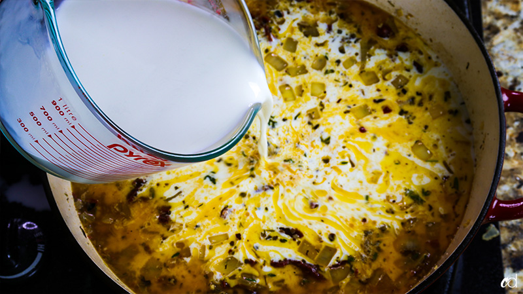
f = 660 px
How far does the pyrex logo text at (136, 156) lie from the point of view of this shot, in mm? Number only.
403
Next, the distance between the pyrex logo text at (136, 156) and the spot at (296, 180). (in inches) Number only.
7.3
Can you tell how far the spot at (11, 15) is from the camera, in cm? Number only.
41.9
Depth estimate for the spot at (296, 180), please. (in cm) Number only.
55.3
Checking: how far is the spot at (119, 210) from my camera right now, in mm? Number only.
538
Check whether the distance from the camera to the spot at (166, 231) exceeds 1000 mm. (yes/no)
no
